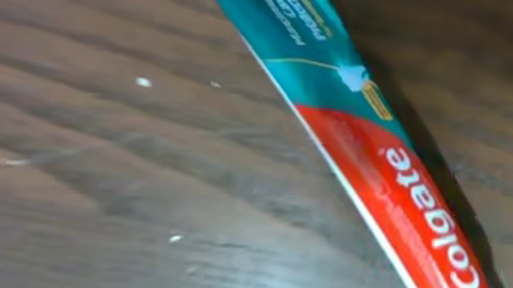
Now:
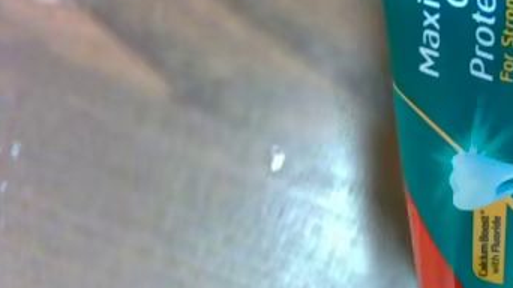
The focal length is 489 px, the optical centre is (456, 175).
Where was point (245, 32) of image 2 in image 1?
[146, 165]
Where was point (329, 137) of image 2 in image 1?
[205, 217]
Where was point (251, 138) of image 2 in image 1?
[155, 227]
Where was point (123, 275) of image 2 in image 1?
out of view
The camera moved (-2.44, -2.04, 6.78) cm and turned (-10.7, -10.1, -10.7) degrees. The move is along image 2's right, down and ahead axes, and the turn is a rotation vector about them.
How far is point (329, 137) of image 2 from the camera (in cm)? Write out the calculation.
In image 1: (205, 217)
Lens distortion: small
With the camera's turn undone = (205, 217) rotated by (10.7, 10.1, 10.7) degrees = (309, 89)
Disparity in y = 89 − 137 = -48 px
Pixels from centre = 89 − 175 = -86 px
Depth = (focal length × move down − pixels from centre × move ahead) ÷ disparity = (489 × (-2.04) − (-86) × 6.78) ÷ (-48) = (-997.56 − (-583.08)) ÷ (-48) = -414.48 ÷ (-48) = 8.6 cm
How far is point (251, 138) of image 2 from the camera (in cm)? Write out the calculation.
In image 1: (155, 227)
Lens distortion: small
With the camera's turn undone = (155, 227) rotated by (10.7, 10.1, 10.7) degrees = (265, 90)
Disparity in y = 90 − 138 = -48 px
Pixels from centre = 90 − 175 = -85 px
Depth = (focal length × move down − pixels from centre × move ahead) ÷ disparity = (489 × (-2.04) − (-85) × 6.78) ÷ (-48) = (-997.56 − (-576.3)) ÷ (-48) = -421.26 ÷ (-48) = 8.8 cm
